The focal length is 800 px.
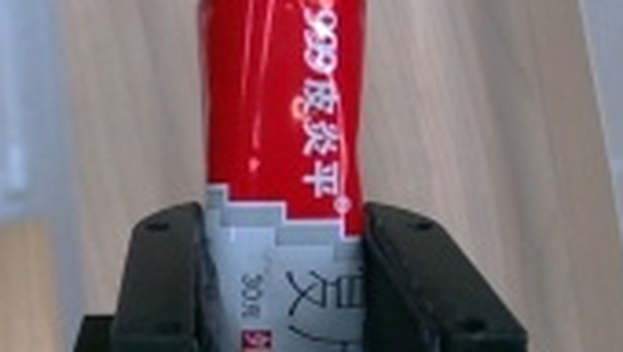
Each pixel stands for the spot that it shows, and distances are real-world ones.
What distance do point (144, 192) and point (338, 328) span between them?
0.556 ft

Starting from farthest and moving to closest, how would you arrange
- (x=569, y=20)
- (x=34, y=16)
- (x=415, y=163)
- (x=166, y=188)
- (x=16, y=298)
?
(x=569, y=20) > (x=415, y=163) > (x=166, y=188) > (x=16, y=298) > (x=34, y=16)

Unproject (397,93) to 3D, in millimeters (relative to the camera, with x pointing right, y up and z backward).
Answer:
(29, 28, -285)

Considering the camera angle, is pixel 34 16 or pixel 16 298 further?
pixel 16 298

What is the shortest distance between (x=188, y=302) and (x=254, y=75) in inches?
1.17

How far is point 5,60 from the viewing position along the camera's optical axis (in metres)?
0.151

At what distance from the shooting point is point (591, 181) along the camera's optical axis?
30.2 cm

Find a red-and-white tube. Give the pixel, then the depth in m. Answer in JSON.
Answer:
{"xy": [284, 214], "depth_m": 0.094}

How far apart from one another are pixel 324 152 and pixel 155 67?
177 millimetres

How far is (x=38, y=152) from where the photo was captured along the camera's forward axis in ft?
0.493

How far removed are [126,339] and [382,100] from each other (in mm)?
219

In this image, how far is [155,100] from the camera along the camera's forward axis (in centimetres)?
25.9

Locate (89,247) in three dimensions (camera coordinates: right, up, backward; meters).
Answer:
(-0.070, -0.022, -0.244)

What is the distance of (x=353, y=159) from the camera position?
98 millimetres

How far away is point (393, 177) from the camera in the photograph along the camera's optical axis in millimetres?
279

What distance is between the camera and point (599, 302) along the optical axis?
0.967ft

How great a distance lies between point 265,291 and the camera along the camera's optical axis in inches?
3.64

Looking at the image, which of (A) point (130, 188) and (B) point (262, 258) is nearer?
(B) point (262, 258)
